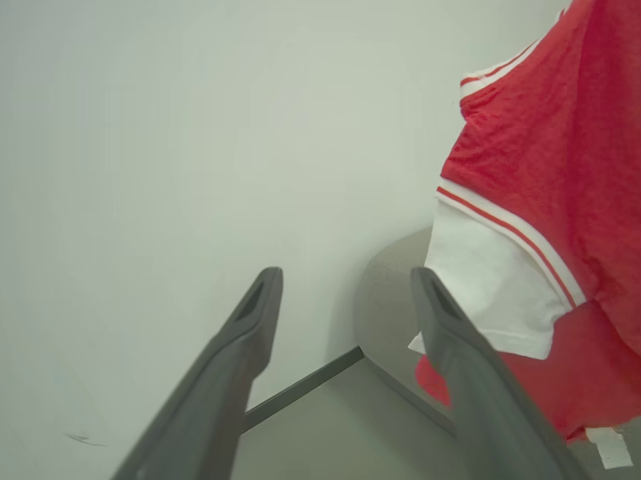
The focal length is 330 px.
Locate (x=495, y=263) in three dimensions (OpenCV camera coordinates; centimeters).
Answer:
(11.9, 1.6, 21.2)

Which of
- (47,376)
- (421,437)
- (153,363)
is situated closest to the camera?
(47,376)

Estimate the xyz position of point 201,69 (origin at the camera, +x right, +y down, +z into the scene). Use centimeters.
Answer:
(-16.1, -23.2, 44.9)

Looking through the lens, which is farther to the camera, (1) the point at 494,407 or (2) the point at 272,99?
(2) the point at 272,99

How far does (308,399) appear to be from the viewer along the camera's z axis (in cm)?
74.1

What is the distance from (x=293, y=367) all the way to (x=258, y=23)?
0.64 meters

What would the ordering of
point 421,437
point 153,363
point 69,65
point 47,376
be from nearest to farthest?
point 69,65 → point 47,376 → point 153,363 → point 421,437

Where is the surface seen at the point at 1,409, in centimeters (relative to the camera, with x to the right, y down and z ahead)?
(-40.7, 21.7, 43.3)

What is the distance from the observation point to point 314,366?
75.2cm

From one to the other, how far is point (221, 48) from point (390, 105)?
34.1cm

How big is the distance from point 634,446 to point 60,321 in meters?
0.70

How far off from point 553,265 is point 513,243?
0.119ft

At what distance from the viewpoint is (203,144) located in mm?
479

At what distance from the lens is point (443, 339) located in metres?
0.08

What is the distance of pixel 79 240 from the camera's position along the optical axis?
0.43 meters

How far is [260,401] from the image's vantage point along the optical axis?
2.245ft

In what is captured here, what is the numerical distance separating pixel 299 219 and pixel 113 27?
1.207 feet

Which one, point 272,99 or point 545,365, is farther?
point 272,99

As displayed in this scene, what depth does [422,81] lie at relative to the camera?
677 millimetres

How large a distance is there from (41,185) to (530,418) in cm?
50.2

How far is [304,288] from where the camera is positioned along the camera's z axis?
2.181ft

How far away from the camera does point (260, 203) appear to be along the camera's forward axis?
555 mm

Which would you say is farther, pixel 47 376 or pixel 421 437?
pixel 421 437
